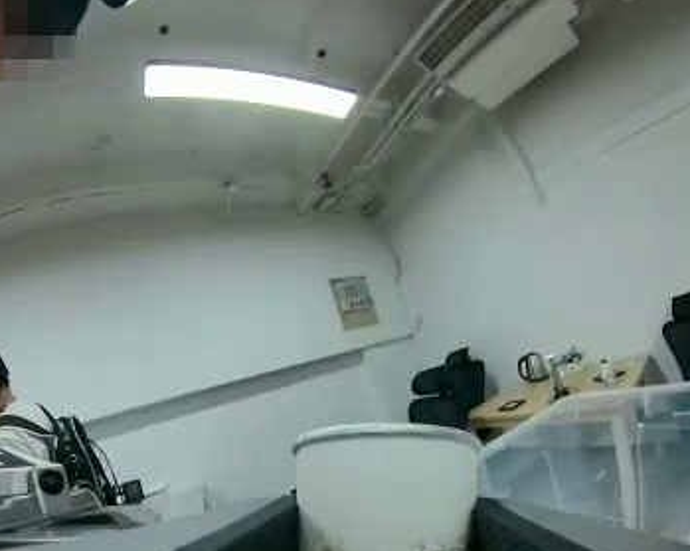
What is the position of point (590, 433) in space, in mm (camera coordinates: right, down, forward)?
(394, 240, 338)

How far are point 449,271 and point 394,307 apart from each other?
0.747m

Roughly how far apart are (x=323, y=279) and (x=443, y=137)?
5.762 ft

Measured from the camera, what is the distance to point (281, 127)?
8.104 ft

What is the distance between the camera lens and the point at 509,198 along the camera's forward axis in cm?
227.4

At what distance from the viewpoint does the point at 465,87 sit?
75.55 inches

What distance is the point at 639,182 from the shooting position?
55.80 inches

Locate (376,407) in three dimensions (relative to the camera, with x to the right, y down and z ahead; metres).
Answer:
(0.286, 1.264, 2.659)

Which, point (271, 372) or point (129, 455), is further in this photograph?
point (271, 372)

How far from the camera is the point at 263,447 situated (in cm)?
208.4

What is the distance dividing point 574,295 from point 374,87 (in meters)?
2.028

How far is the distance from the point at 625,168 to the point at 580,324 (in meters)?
1.150

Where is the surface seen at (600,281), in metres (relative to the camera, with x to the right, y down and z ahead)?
(1.753, -0.041, 1.659)

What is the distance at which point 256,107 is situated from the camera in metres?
2.215

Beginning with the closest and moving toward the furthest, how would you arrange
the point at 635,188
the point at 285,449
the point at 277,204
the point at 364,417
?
the point at 635,188 < the point at 285,449 < the point at 364,417 < the point at 277,204

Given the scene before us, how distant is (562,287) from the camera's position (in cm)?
189.9

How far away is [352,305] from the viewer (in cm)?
299.8

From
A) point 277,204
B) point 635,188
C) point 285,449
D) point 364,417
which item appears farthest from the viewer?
point 277,204

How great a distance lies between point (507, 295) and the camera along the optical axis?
90.65 inches

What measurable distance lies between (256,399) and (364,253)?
1896mm

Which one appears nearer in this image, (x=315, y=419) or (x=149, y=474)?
(x=149, y=474)

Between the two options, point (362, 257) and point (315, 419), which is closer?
point (315, 419)

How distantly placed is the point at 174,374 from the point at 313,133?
2247mm
